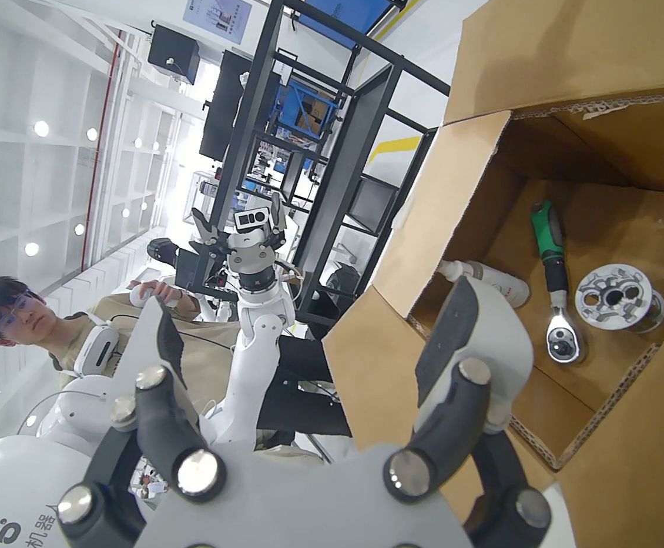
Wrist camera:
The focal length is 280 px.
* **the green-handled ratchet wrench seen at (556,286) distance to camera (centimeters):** 32
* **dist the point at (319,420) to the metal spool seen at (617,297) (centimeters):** 93
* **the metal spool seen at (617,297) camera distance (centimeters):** 24
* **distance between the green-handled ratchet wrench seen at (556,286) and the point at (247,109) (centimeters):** 72
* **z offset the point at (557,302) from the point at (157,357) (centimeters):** 24
